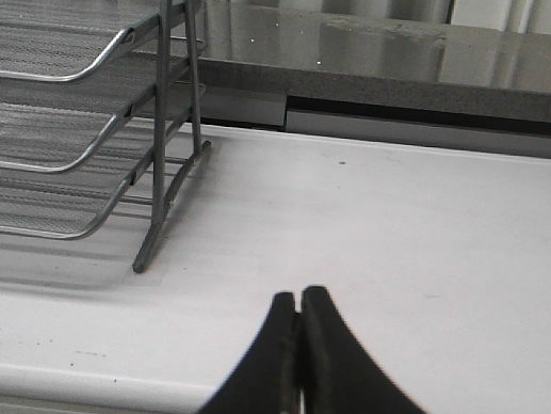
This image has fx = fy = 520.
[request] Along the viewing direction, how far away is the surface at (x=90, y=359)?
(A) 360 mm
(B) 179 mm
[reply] A
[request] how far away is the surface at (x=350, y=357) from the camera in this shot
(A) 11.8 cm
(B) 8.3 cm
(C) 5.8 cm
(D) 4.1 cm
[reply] B
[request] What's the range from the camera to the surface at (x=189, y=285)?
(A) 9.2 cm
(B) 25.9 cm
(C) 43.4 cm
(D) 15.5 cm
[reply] C
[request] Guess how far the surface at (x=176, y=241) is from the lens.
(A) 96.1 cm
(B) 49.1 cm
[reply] B
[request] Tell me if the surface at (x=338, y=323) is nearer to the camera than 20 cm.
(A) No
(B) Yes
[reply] B
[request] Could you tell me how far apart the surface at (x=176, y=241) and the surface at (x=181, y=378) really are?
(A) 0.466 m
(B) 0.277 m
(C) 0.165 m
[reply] C
